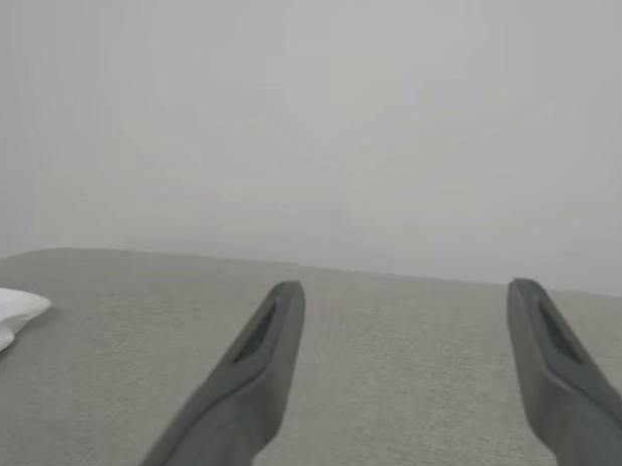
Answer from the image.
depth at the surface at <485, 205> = 53.9 centimeters
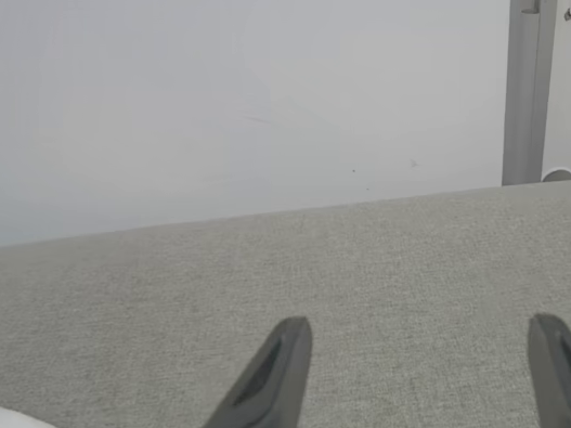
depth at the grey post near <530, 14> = 52.4 centimeters
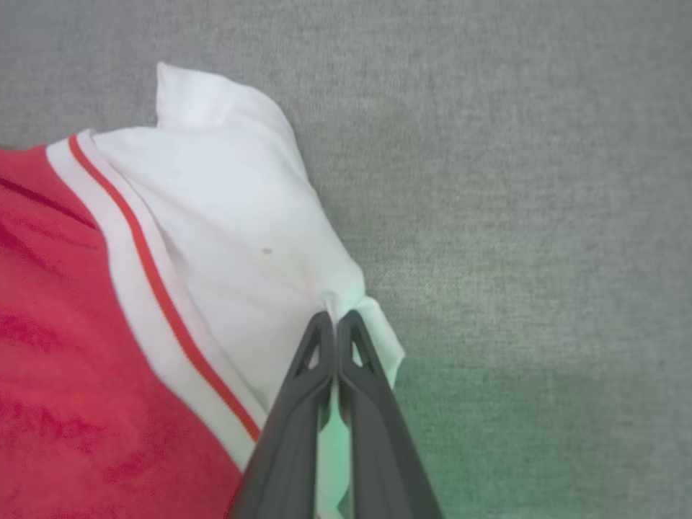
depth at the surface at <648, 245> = 11.7 centimeters
